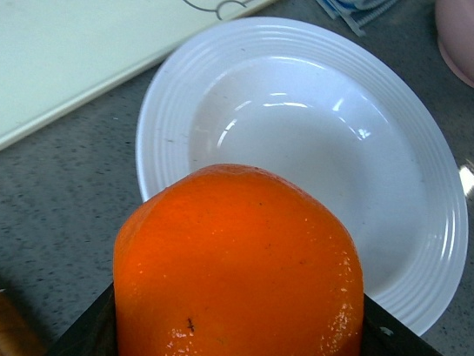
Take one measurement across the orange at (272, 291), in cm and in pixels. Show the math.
True span ≈ 5.7 cm
Edge pixels: (116, 291), (362, 291)
Span in pixels = 362 − 116 = 246 px
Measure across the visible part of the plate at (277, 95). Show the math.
True span ≈ 21.6 cm
Edge pixels: (156, 75), (466, 228)
Span in pixels = √((466 − 156)² + (228 − 75)²) = 346 px
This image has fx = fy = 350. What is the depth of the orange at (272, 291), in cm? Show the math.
Distance = focal length × true span / span in pixels = 350 × 5.7 / 246 = 8.1 cm
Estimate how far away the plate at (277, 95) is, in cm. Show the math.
Distance = focal length × true span / span in pixels = 350 × 21.6 / 346 = 21.8 cm
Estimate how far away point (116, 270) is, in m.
0.083
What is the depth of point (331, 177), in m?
0.238
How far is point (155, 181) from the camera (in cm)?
17.8
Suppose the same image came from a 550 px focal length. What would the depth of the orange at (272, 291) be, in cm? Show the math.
Distance = focal length × true span / span in pixels = 550 × 5.7 / 246 = 12.7 cm
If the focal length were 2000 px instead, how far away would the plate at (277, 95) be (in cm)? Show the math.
Distance = focal length × true span / span in pixels = 2000 × 21.6 / 346 = 124.9 cm
